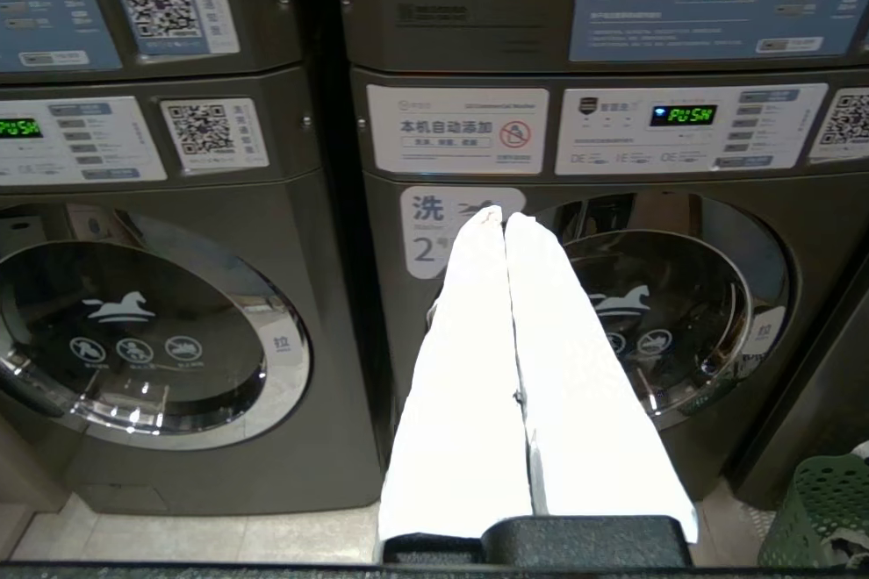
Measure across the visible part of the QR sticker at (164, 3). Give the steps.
Actual size ≈ 6.4 cm
Endpoints: (125, 3), (193, 3)
Apparent size = 193 - 125 = 68 px
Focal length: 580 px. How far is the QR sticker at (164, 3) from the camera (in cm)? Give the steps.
Distance = focal length * actual size / apparent size = 580 * 6.4 / 68 = 54.6 cm
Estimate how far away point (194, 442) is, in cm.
104.2
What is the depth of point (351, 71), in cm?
62.0
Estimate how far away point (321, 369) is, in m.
0.948
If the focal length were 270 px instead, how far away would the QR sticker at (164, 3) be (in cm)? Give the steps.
Distance = focal length * actual size / apparent size = 270 * 6.4 / 68 = 25.4 cm
